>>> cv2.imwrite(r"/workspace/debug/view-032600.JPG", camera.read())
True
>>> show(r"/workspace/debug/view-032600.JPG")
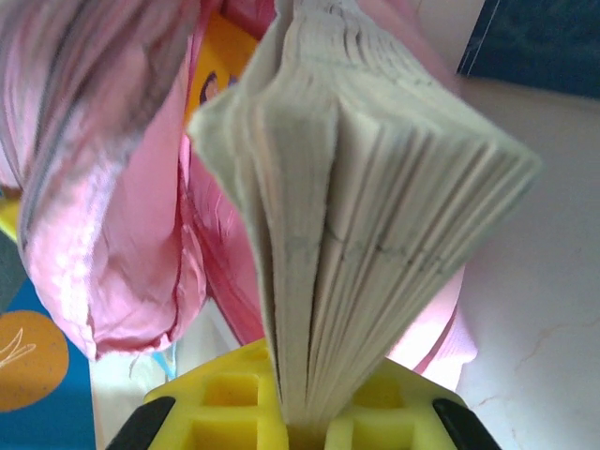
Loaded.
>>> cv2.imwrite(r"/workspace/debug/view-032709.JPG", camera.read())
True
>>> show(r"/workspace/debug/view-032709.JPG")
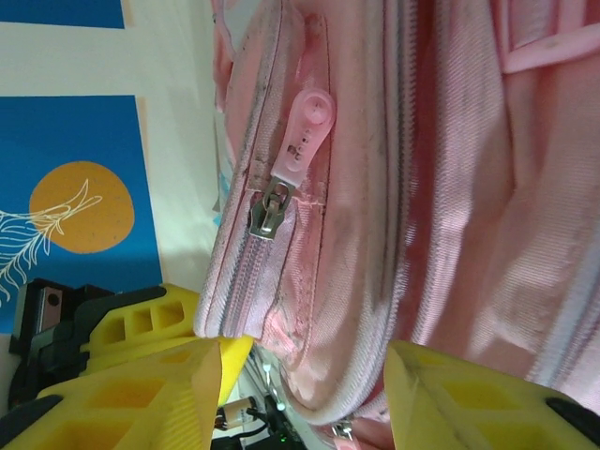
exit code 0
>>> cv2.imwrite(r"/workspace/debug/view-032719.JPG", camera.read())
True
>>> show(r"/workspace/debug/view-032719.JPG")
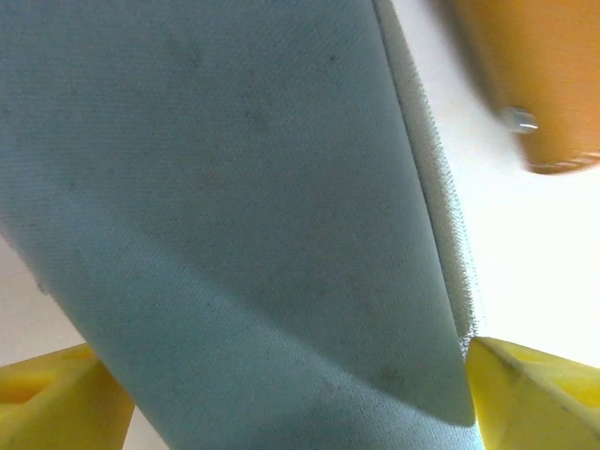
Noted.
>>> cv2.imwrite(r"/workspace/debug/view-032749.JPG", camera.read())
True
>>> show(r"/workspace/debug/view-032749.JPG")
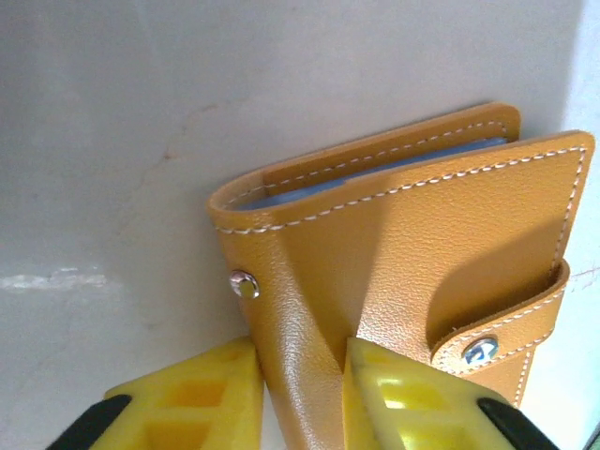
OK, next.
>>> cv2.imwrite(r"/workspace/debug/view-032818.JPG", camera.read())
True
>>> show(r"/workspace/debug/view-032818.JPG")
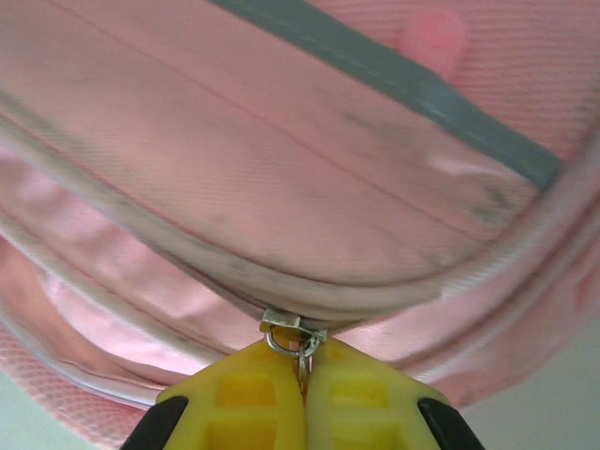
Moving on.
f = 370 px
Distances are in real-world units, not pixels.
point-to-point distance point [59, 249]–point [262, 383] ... 85 mm
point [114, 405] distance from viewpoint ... 148 mm
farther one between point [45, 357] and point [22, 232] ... point [45, 357]
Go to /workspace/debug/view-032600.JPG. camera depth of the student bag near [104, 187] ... 161 mm
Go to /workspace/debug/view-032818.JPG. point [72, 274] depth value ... 115 mm
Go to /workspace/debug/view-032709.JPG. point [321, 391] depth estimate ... 124 mm
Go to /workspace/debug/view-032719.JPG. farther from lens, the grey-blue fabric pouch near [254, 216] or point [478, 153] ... point [478, 153]
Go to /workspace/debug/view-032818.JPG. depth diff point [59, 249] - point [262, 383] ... 44 mm
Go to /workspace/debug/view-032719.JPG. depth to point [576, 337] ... 129 mm
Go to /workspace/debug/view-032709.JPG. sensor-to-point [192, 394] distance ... 71 mm
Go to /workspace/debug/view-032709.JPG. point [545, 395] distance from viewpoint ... 64 mm
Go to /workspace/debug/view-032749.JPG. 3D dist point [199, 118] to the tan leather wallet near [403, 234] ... 47 mm
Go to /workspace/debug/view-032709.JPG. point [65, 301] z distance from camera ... 185 mm
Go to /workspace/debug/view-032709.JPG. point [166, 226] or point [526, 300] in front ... point [526, 300]
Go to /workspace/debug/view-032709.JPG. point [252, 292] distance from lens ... 116 mm
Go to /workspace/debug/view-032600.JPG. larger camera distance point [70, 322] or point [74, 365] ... point [74, 365]
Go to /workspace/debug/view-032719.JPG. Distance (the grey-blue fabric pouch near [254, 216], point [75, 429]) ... 54 mm
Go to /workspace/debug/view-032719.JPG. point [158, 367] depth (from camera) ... 71 mm
